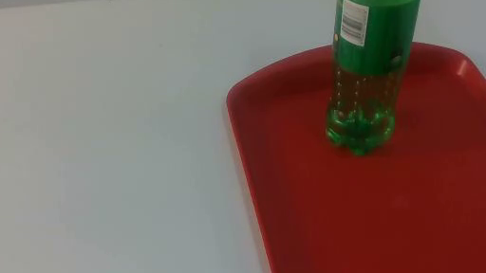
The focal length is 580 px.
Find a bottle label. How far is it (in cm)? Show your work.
Position in the image: (374, 36)
Edge pixels: (335, 32), (412, 38)
Apparent size = sqrt((412 - 335)^2 + (38 - 32)^2) = 77 px
Real size: about 5.8 cm
Distance = focal length * real size / apparent size = 580 * 5.8 / 77 = 43.7 cm
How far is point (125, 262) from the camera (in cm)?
47.3
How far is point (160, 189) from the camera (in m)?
0.522
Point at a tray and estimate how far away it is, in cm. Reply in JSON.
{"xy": [400, 245], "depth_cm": 47.2}
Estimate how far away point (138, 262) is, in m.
0.473
